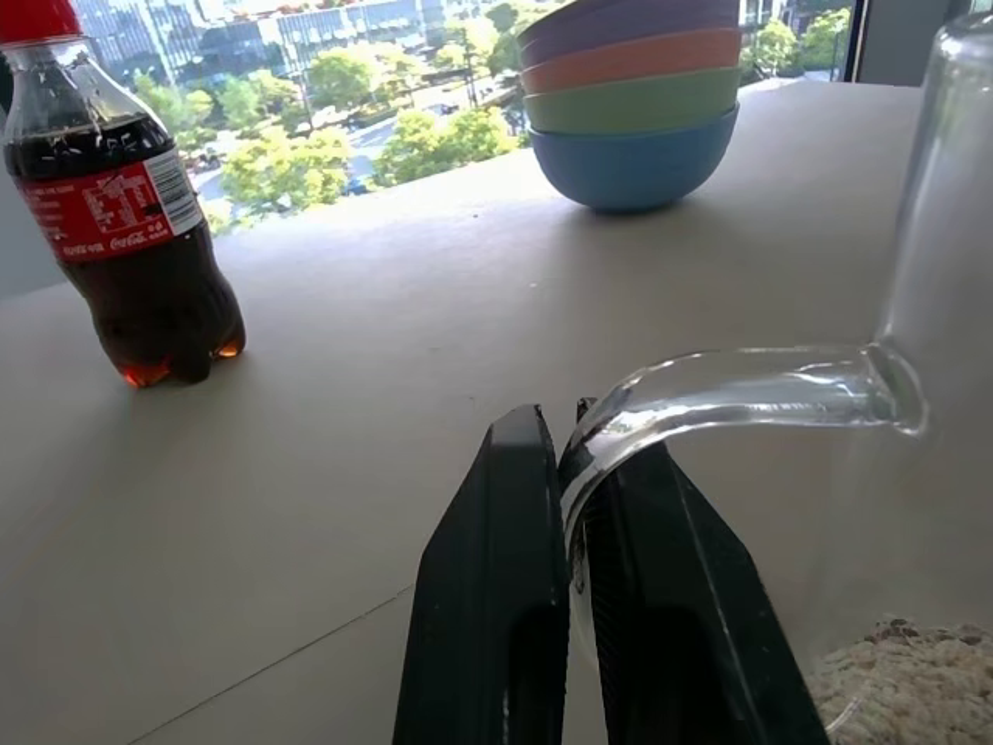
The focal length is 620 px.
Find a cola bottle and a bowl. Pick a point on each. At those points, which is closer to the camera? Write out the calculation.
Cola bottle: at (98, 171), depth: about 22.6 cm
Bowl: at (605, 171), depth: about 37.6 cm
Compare the depths: 22.6 < 37.6
Closer to the camera: cola bottle
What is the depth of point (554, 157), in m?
0.40
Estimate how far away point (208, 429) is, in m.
0.24
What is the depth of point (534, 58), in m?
0.37
